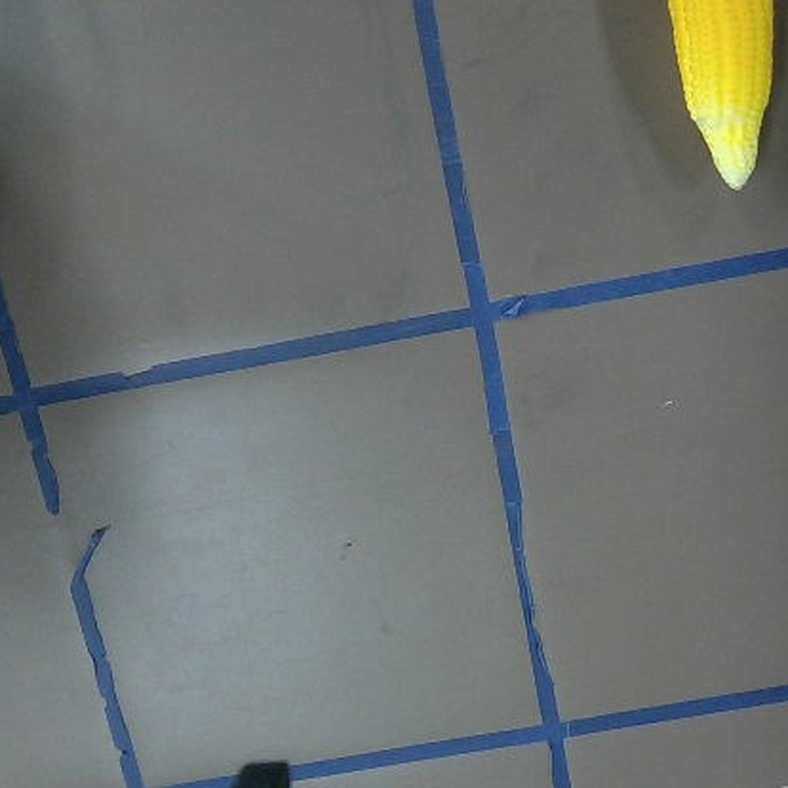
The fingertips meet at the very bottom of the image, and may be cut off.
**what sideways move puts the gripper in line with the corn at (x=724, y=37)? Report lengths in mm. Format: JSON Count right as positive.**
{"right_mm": 88}

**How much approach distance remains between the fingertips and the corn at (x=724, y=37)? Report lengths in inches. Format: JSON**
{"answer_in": 9.8}

